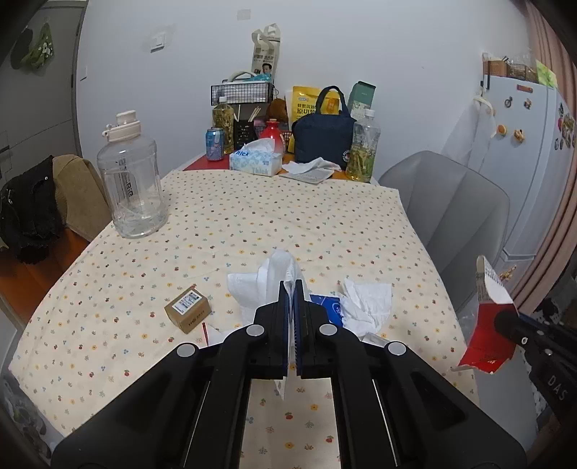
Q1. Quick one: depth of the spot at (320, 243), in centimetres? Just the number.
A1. 38.1

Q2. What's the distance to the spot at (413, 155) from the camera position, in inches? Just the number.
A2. 25.2

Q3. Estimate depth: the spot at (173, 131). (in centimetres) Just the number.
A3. 96.7

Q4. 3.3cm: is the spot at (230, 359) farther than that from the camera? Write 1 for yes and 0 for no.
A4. 1

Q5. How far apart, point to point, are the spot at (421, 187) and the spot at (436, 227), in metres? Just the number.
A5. 0.138

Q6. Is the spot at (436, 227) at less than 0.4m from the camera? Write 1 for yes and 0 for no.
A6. 0

